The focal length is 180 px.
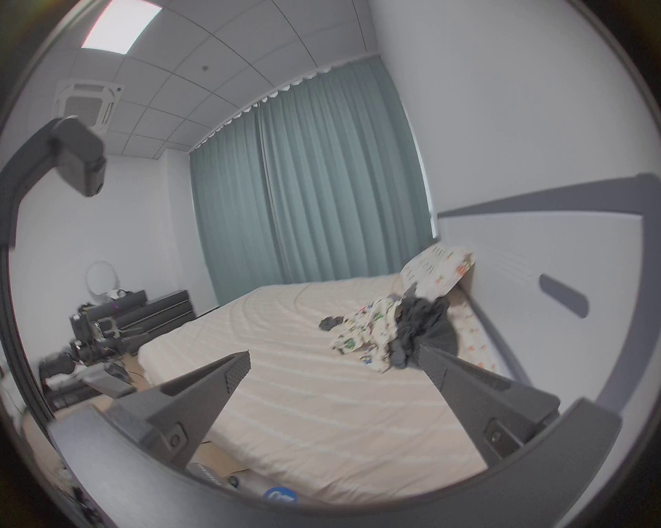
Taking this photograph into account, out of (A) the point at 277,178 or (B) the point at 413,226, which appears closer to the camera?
(B) the point at 413,226

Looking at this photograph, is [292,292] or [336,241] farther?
[336,241]

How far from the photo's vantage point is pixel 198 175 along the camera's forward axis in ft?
7.836

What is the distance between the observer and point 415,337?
0.529 metres

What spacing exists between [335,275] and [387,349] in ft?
4.867

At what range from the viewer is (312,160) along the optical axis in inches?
71.03

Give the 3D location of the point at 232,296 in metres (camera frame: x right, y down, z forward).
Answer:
(-1.554, 0.513, 2.608)

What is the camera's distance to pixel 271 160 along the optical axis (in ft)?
6.361

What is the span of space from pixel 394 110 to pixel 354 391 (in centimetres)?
223.4

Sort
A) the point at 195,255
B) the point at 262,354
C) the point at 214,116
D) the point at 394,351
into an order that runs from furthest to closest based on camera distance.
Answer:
the point at 195,255 → the point at 214,116 → the point at 262,354 → the point at 394,351

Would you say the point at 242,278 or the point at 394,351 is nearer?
the point at 394,351

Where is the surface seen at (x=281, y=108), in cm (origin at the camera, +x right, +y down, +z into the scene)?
(-60.2, -197.5, 174.9)

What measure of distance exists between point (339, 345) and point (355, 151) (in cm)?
180.1

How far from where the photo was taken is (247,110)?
6.220ft

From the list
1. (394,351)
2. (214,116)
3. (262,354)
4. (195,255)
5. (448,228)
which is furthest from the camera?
(195,255)

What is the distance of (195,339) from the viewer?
3.024 ft

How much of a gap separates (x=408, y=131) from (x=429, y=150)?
566 mm

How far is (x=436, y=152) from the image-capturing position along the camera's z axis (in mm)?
935

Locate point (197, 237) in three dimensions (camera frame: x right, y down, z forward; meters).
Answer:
(-2.233, -0.469, 2.570)

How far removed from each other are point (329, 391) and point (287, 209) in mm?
1916

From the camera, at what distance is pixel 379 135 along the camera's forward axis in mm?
1534

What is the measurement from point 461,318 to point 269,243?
2.088 meters

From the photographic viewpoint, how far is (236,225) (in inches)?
90.22
